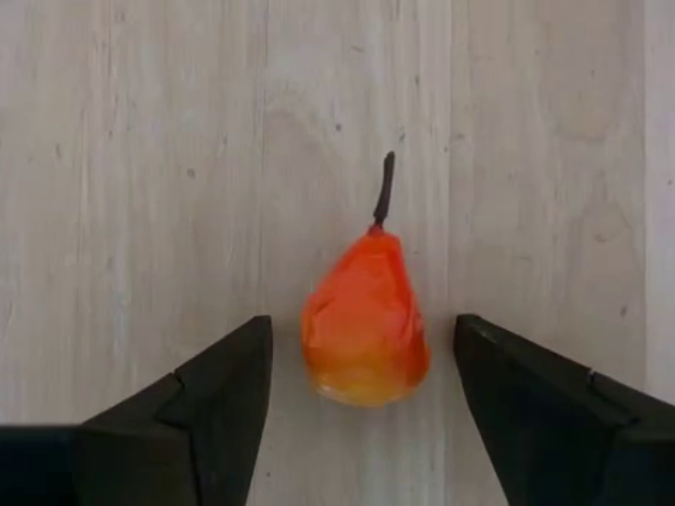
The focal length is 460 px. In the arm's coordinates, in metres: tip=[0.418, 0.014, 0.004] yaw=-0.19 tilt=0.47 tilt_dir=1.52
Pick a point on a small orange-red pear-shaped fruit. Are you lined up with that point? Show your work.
Small orange-red pear-shaped fruit: pixel (362, 322)
Going straight down, the gripper lands at: (362, 331)
Gap right in the image ≈ -0.001 m
Gap up in the image ≈ 0.003 m
Image right, in the arm's axes = (cos(yaw), sin(yaw)) = (cos(-0.19), sin(-0.19)) = (0.982, -0.189)
Image up, in the arm's axes = (-sin(yaw), cos(yaw)) = (0.189, 0.982)
Move = gap right × image right + gap up × image up = -0.001 × (0.982, -0.189) + 0.003 × (0.189, 0.982) = (0.000, 0.003) m
New position = tip + move = (0.418, 0.014) + (0.000, 0.003) = (0.418, 0.017) m
Distance to move = √(0.000² + 0.003²) = 0.003 m
Lined up (within 0.02 m)? 0.003 < 0.02, so yes
